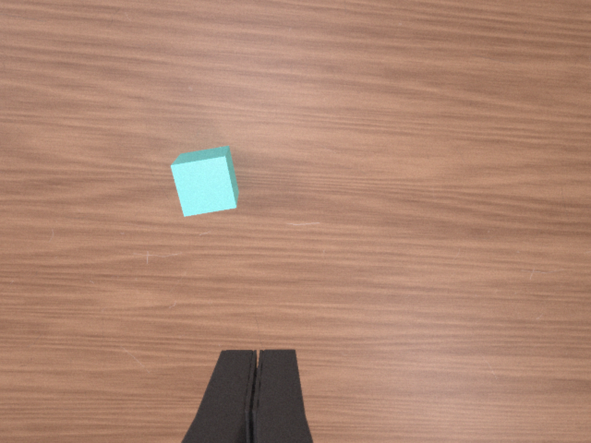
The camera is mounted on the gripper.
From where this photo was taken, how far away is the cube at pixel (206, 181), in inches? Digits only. 8.3
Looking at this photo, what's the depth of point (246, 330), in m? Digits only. 0.275
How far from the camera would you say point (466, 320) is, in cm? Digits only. 28.4
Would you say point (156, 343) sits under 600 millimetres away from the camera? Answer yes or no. Yes.
